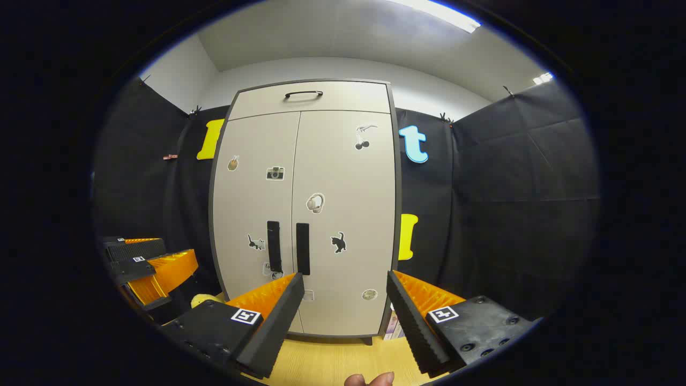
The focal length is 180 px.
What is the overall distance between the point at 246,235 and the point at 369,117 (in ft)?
1.611

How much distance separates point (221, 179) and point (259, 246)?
0.803 ft

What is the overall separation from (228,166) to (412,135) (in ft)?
3.636

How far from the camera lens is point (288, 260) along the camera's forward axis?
1.272 feet

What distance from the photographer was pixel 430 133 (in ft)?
3.429

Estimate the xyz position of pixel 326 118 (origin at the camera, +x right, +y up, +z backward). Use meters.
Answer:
(-0.047, 0.242, -0.417)

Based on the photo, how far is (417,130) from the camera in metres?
1.062

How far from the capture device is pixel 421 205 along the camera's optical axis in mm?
1028

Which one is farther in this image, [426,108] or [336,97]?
[426,108]

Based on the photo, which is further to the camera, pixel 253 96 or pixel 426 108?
pixel 426 108

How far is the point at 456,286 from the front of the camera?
663 millimetres

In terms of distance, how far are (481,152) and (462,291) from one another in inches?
32.17

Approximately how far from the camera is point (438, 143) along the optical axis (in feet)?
3.332

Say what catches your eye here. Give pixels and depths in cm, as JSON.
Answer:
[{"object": "plain white room wall", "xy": [343, 67], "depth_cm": 109.5}]

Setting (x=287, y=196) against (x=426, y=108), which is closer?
(x=287, y=196)

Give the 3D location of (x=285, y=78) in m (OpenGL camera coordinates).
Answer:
(-0.487, 1.127, -1.044)

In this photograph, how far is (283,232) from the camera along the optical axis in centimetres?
39.1

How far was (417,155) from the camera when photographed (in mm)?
1044
